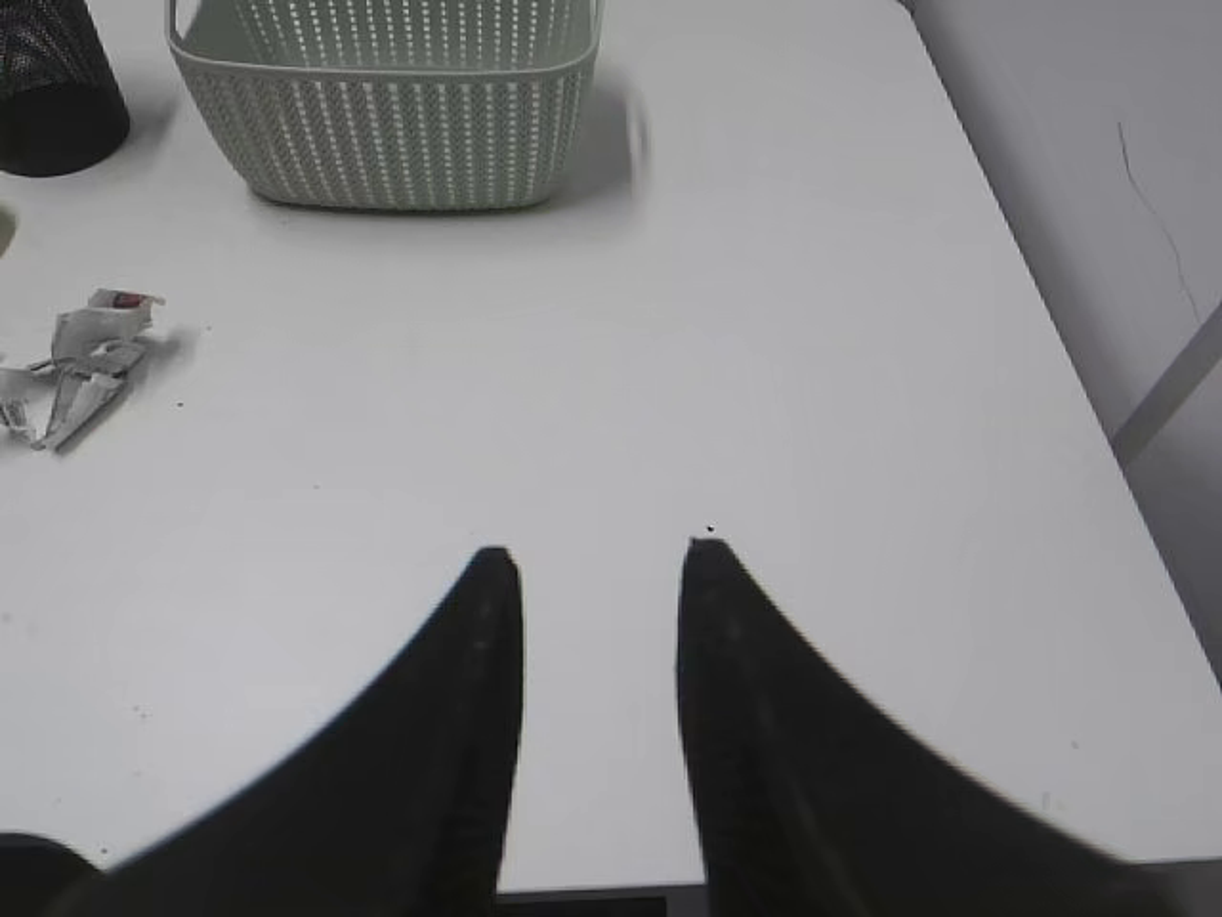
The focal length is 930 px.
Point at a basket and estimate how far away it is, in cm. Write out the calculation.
Pixel: (392, 107)
Endpoints: (197, 106), (581, 106)
Size in pixels = 581 - 197 = 384 px
Actual size: about 18.3 cm
Depth = focal length * actual size / size in pixels = 930 * 18.3 / 384 = 44.3 cm
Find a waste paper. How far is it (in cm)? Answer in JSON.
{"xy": [75, 363], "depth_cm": 40.7}
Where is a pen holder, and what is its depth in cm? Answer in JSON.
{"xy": [54, 86], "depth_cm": 48.3}
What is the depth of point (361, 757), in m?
0.07
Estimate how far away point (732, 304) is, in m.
0.47
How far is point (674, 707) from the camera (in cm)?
34.0
